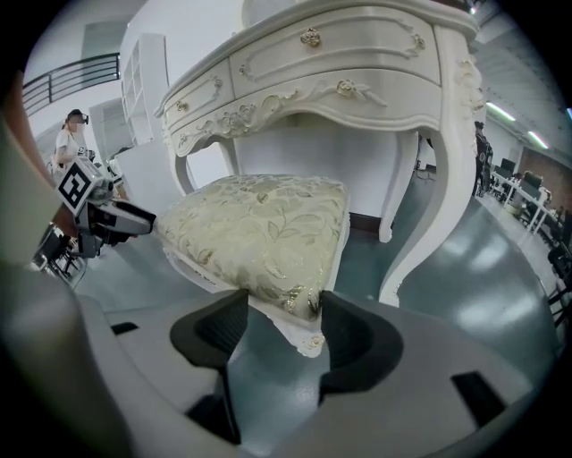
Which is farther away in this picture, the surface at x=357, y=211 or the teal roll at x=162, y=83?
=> There isn't a teal roll in this view.
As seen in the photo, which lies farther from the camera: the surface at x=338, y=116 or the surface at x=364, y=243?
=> The surface at x=364, y=243.
